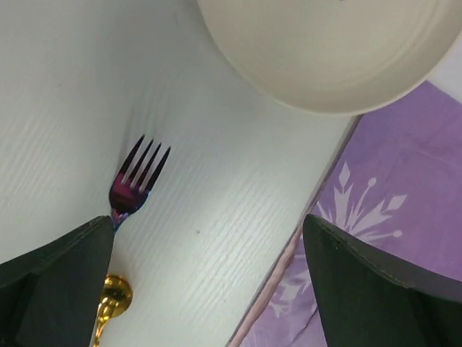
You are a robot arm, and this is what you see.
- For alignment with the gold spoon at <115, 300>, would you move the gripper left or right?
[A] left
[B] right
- A
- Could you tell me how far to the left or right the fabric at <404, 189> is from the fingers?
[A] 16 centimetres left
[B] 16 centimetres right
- B
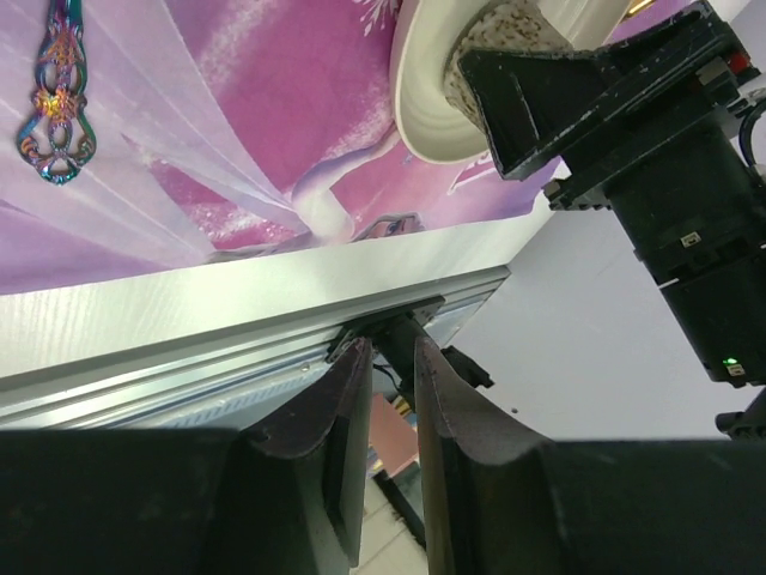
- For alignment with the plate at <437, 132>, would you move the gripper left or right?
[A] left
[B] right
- B
